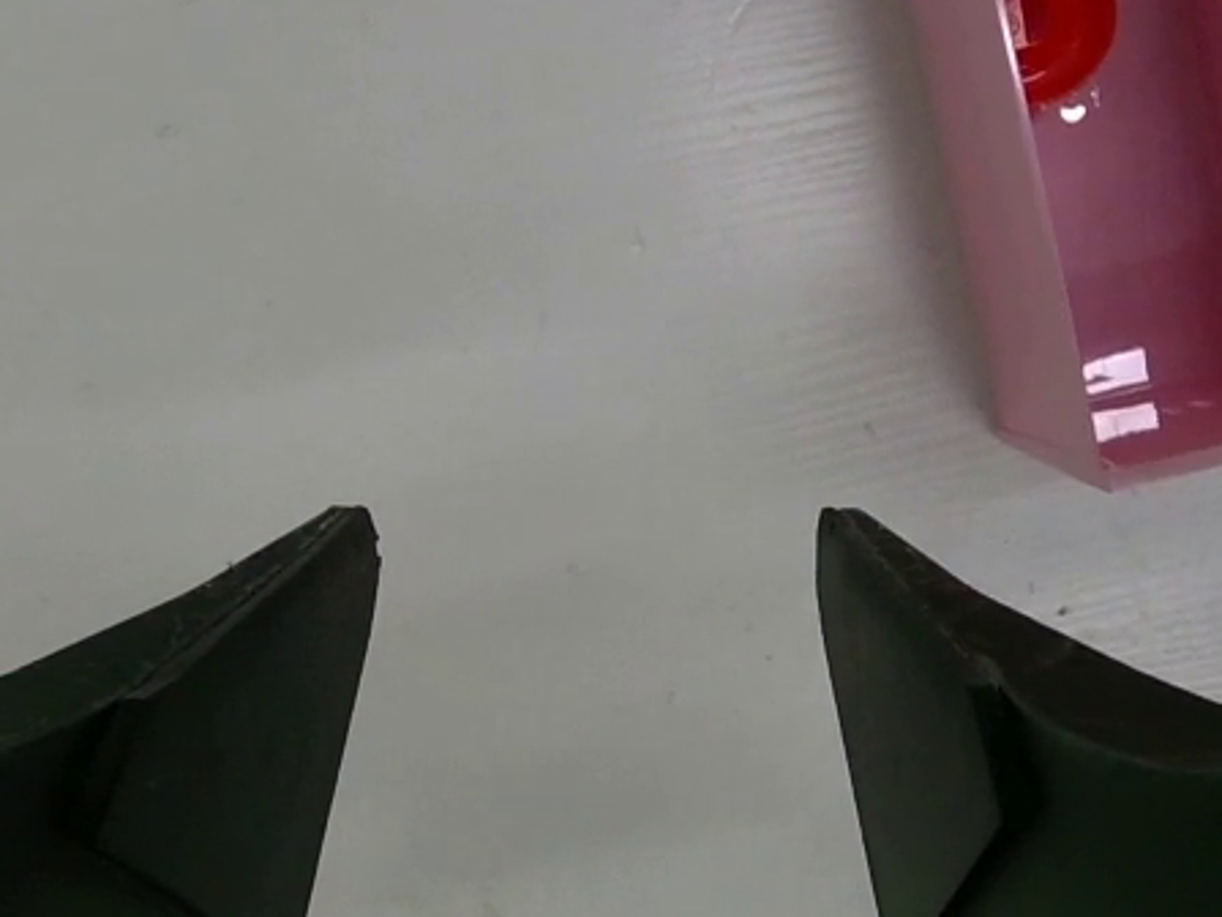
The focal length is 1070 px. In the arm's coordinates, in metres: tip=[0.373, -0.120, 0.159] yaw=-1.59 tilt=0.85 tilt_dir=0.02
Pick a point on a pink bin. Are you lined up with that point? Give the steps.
Pink bin: at (1176, 236)
Where the gripper would land if it went straight down: (636, 453)
Error right in the image ≈ 0.143 m
Error up in the image ≈ 0.057 m
Image right, in the arm's axes = (cos(yaw), sin(yaw)) = (cos(-1.59), sin(-1.59)) = (-0.019, -1.000)
Image up, in the arm's axes = (-sin(yaw), cos(yaw)) = (1.000, -0.019)
Move = error right · image right + error up · image up = 0.143 · (-0.019, -1.000) + 0.057 · (1.000, -0.019) = (0.054, -0.144) m
Target = tip + move = (0.373, -0.120) + (0.054, -0.144) = (0.427, -0.264) m
Distance to move = √(0.054² + (-0.144)²) = 0.154 m
Lined up (within 0.02 m)? 0.154 ≥ 0.02, so no
